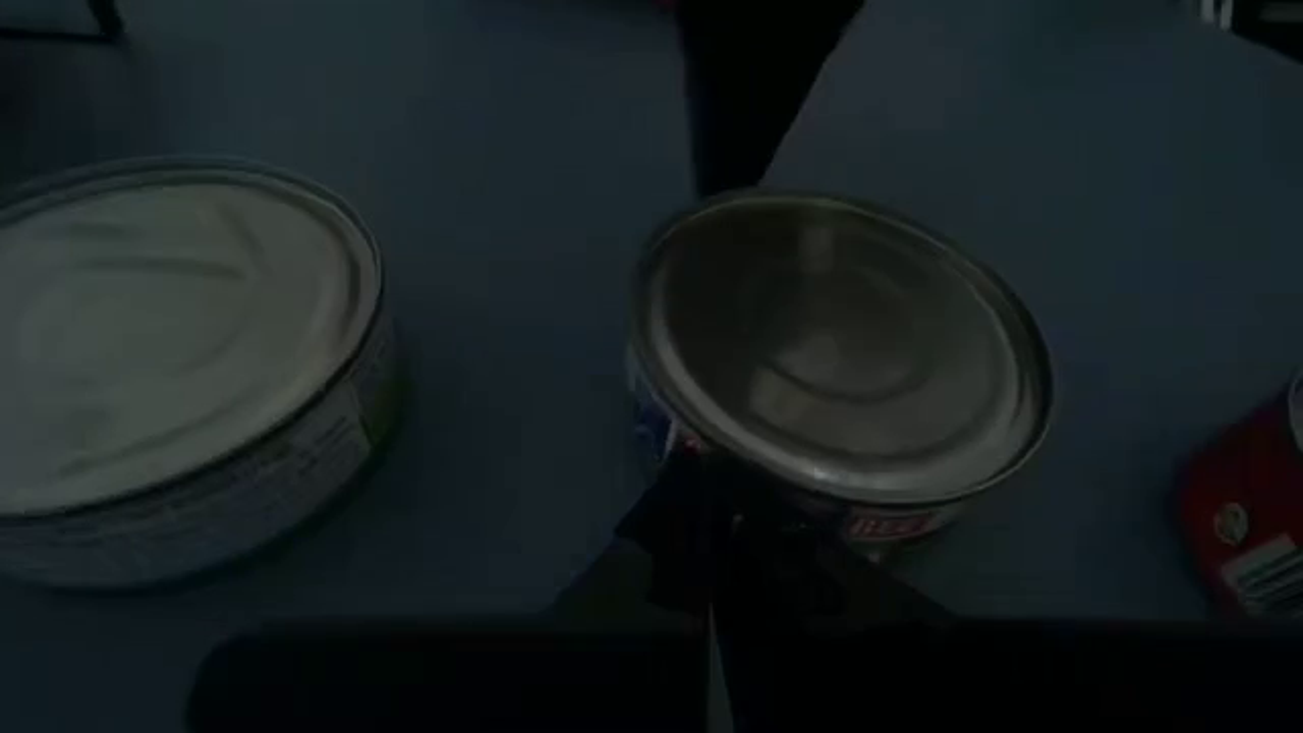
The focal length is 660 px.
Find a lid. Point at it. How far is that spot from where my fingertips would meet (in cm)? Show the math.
Where the fingertips would meet: at (717, 487), depth ≈ 11.0 cm
Lid: at (839, 347), depth ≈ 13.1 cm
Ahead = object depth - fingertip depth = 13.1 - 11.0 = 2.1 cm
Right of the fingertips ≈ 2.6 cm
Down from the fingertips ≈ -2.4 cm
Total distance = sqrt(ahead^2 + right^2 + down^2) = sqrt(2.1^2 + 2.6^2 + (-2.4)^2) = 4.1 cm
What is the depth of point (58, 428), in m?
0.101
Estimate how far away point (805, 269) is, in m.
0.142
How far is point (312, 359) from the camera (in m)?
0.115
